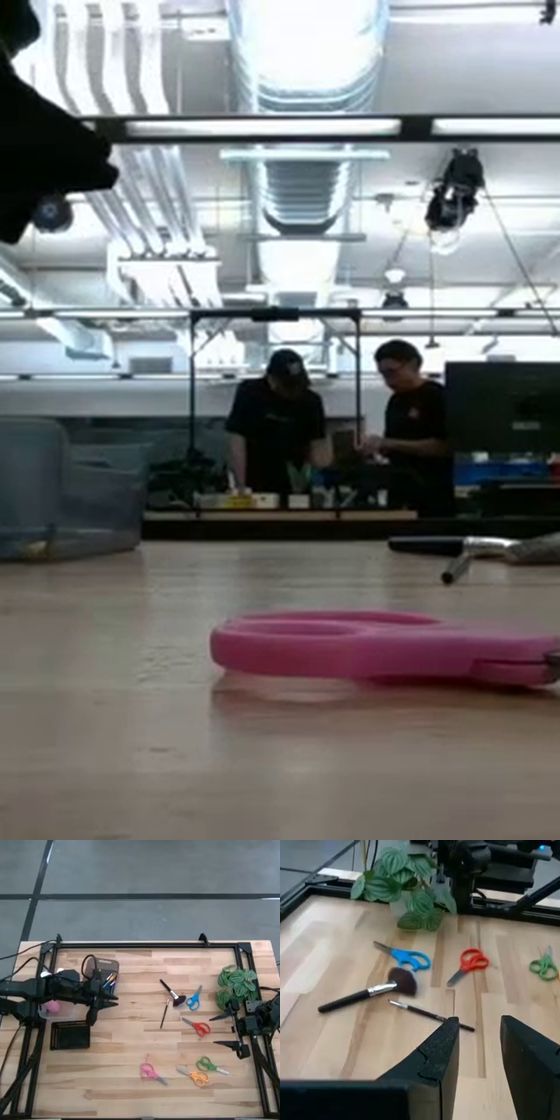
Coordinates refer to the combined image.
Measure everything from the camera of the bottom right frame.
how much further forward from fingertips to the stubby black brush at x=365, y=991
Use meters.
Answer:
The stubby black brush at x=365, y=991 is 0.256 meters ahead.
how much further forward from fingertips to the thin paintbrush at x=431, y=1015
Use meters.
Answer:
The thin paintbrush at x=431, y=1015 is 0.238 meters ahead.
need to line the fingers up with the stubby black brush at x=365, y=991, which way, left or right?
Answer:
Looks like left.
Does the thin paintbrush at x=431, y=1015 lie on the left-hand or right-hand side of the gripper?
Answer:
Going by the photo, left.
